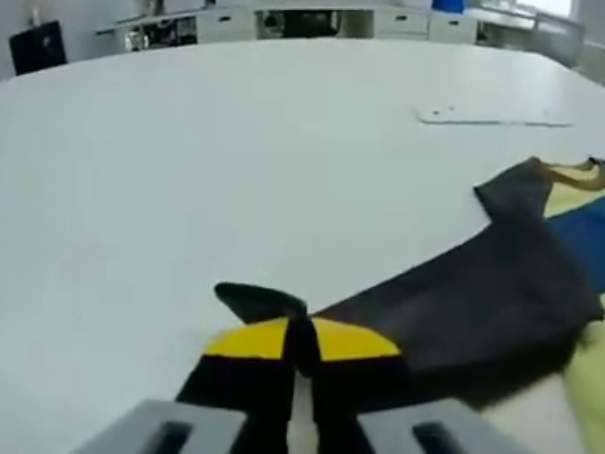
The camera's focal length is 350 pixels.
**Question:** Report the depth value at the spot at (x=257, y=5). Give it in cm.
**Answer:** 191.1cm

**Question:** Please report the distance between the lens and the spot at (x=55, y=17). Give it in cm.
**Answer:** 164.9cm

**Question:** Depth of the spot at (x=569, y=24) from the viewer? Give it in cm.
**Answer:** 169.9cm

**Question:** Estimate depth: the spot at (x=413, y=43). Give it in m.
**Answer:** 0.873m

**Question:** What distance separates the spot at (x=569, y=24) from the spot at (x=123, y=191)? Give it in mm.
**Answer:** 2932mm

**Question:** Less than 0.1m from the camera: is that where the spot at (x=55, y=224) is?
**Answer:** no

